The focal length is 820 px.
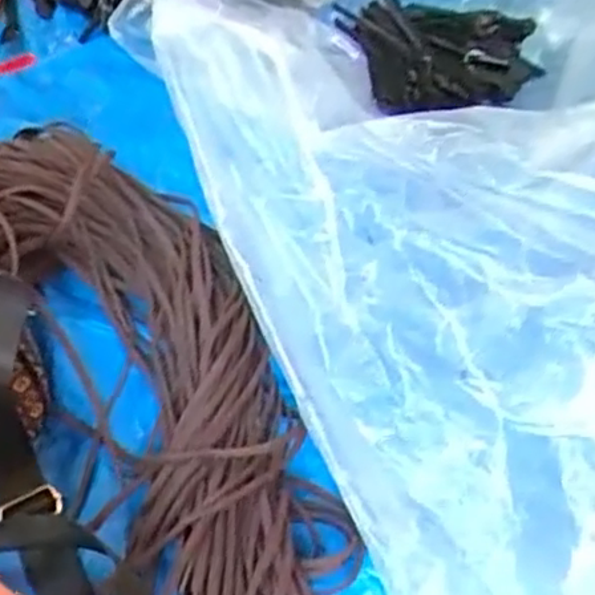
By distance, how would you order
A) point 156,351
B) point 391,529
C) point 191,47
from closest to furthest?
point 391,529 < point 156,351 < point 191,47

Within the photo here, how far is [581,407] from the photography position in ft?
1.720

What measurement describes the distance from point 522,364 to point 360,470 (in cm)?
12.4

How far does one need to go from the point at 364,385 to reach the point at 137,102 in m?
0.363

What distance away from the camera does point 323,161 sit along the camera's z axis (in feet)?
2.091

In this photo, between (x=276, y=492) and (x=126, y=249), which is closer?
(x=276, y=492)

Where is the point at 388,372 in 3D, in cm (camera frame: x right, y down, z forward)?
(5.9, 4.9, 53.1)

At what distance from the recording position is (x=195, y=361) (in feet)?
1.862

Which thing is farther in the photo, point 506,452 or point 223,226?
point 223,226

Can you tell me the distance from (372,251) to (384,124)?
0.299 ft

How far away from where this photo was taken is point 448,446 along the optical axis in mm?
510

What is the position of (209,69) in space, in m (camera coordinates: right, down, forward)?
(-0.077, -0.198, 0.708)

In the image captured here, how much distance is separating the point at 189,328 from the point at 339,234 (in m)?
0.127

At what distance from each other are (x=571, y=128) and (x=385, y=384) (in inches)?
9.11

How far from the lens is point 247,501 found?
20.51 inches

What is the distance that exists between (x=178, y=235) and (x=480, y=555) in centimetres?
31.4

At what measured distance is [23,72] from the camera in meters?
0.747

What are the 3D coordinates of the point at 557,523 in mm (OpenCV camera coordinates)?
(151, 132, 482)

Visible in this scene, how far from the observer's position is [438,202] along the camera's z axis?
0.602m

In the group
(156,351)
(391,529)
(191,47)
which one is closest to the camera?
(391,529)

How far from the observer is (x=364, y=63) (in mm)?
757

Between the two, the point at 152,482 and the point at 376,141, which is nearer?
the point at 152,482

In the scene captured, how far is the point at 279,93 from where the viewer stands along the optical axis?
685mm
